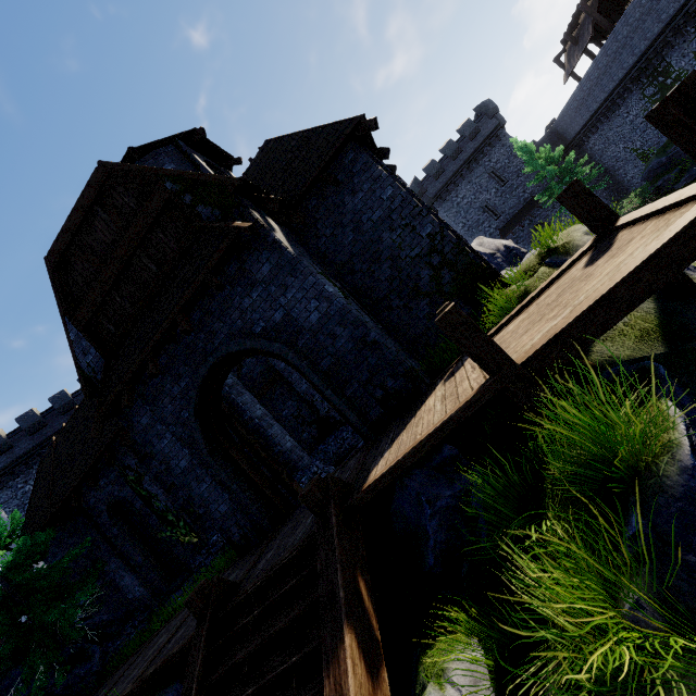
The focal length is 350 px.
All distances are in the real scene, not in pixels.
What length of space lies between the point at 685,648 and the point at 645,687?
32 centimetres

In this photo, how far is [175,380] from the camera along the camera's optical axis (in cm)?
849

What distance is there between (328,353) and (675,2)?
3013 cm

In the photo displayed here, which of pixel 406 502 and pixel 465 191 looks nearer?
pixel 406 502

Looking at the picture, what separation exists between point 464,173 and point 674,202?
38957mm

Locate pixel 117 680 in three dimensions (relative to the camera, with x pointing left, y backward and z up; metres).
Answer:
(5.72, -8.66, -8.26)

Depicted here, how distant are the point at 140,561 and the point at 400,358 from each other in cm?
1403

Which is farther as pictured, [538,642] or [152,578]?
[152,578]

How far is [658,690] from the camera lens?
1.96m

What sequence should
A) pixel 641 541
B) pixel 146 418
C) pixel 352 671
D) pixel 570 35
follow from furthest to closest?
pixel 570 35
pixel 146 418
pixel 352 671
pixel 641 541

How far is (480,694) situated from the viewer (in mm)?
2713

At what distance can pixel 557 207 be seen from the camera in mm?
36281

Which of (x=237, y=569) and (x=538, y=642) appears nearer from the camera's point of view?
(x=538, y=642)

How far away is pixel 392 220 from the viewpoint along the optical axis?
9594mm

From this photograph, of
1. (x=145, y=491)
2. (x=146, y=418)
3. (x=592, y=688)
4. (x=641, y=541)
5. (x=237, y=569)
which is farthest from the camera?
(x=145, y=491)

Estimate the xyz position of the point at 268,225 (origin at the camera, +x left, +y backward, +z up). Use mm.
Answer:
(1722, -7496, 2635)

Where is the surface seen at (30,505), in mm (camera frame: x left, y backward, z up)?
(14276, -15672, -7077)

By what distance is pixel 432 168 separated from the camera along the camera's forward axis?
37.9 meters

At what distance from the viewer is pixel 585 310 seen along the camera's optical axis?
3.76m

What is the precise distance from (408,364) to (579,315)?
370cm

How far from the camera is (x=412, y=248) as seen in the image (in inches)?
376

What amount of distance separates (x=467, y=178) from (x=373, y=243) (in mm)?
34553

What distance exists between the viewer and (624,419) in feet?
9.91
